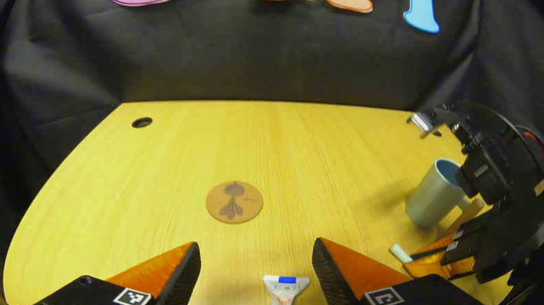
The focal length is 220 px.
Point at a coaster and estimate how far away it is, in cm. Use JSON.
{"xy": [234, 201], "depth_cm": 31.2}
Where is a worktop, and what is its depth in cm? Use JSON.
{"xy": [300, 155], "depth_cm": 42.3}
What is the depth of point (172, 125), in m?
0.493
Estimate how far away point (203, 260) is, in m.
0.232
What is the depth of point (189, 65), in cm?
52.0
